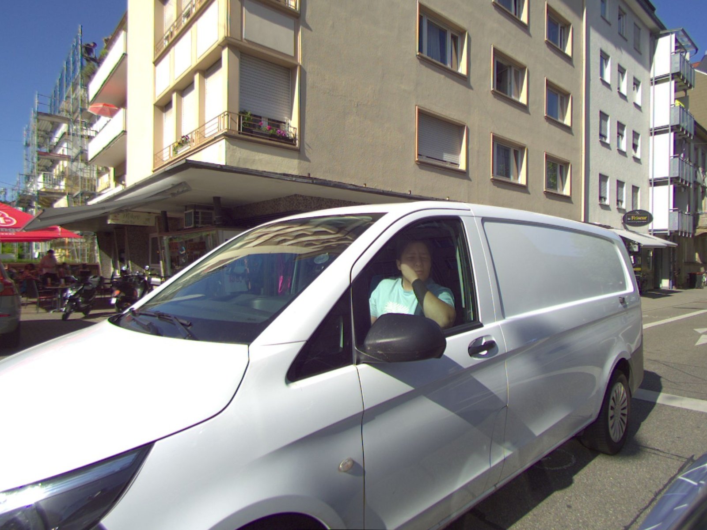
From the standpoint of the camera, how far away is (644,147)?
2408 cm

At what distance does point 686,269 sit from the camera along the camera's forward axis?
29708 mm

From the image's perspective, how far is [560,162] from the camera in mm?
17868

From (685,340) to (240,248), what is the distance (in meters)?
9.76

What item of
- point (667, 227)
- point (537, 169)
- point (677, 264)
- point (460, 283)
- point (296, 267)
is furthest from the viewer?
point (677, 264)

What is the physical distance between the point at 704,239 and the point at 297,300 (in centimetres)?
3892

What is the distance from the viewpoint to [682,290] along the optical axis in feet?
83.1

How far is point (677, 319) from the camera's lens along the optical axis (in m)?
12.5

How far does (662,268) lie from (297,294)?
31557 millimetres

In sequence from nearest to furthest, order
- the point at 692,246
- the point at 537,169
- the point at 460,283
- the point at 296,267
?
the point at 296,267, the point at 460,283, the point at 537,169, the point at 692,246

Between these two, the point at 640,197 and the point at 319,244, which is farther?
the point at 640,197

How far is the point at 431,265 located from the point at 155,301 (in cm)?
158

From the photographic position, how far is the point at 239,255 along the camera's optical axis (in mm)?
3004

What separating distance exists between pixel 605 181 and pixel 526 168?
24.4 ft

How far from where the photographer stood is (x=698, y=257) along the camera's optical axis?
32.2 m

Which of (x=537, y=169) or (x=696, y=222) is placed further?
(x=696, y=222)

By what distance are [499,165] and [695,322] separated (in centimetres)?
707

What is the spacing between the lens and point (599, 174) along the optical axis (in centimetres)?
1997

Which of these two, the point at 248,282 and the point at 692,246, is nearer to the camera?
the point at 248,282

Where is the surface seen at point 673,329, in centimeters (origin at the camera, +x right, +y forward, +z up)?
(758, 1067, -147)

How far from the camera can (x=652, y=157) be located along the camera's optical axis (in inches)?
984

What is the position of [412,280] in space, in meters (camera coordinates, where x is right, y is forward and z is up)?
(0.32, 2.44, -0.08)

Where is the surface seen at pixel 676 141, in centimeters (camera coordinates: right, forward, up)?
(2012, 2796, 745)
